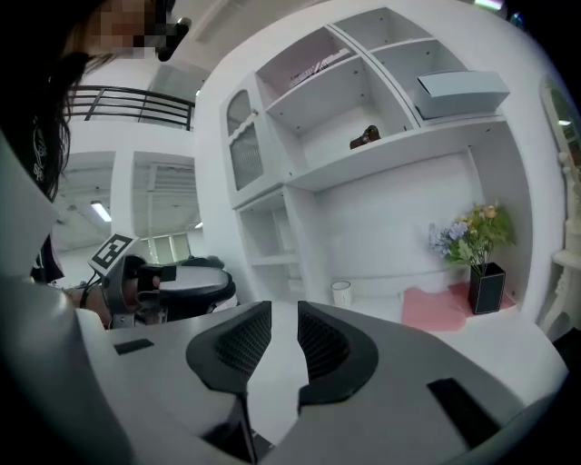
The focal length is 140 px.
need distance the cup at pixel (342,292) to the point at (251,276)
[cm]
40.9cm.
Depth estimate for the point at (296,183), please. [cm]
45.4cm.
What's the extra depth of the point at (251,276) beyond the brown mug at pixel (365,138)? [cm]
29.1cm.
